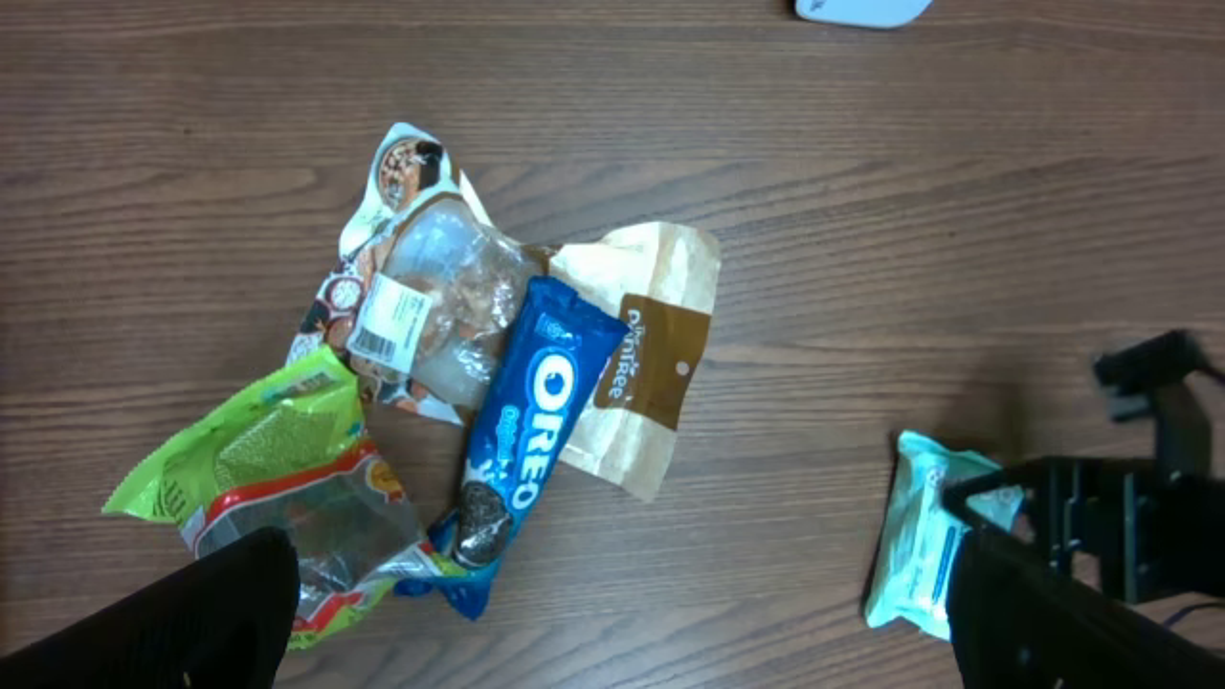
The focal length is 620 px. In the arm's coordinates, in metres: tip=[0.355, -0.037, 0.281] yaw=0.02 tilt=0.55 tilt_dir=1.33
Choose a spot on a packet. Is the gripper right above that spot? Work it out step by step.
Packet: pixel (921, 534)
Spot straight below the gripper: (541, 442)
Gap right in the picture: about 0.241 m
Gap up in the picture: about -0.061 m
Picture right, in the arm's axes = (cos(yaw), sin(yaw)) = (cos(0.02), sin(0.02)) = (1.000, 0.020)
Picture up, in the arm's axes = (-sin(yaw), cos(yaw)) = (-0.020, 1.000)
Move = gap right * picture right + gap up * picture up = 0.241 * (1.000, 0.020) + (-0.061) * (-0.020, 1.000) = (0.242, -0.056) m
New position = tip + move = (0.355, -0.037) + (0.242, -0.056) = (0.597, -0.093) m
Length of the move = sqrt(0.242^2 + (-0.056)^2) = 0.248 m
Lined up (within 0.02 m)? 0.248 >= 0.02, so no
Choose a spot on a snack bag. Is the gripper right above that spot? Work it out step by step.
Snack bag: pixel (274, 466)
Spot straight below the gripper: (541, 442)
Gap right in the picture: about -0.132 m
Gap up in the picture: about -0.012 m
Picture right, in the arm's axes = (cos(yaw), sin(yaw)) = (cos(0.02), sin(0.02)) = (1.000, 0.020)
Picture up, in the arm's axes = (-sin(yaw), cos(yaw)) = (-0.020, 1.000)
Move = gap right * picture right + gap up * picture up = -0.132 * (1.000, 0.020) + (-0.012) * (-0.020, 1.000) = (-0.132, -0.015) m
New position = tip + move = (0.355, -0.037) + (-0.132, -0.015) = (0.223, -0.052) m
Length of the move = sqrt((-0.132)^2 + (-0.015)^2) = 0.133 m
Lined up (within 0.02 m)? 0.133 >= 0.02, so no
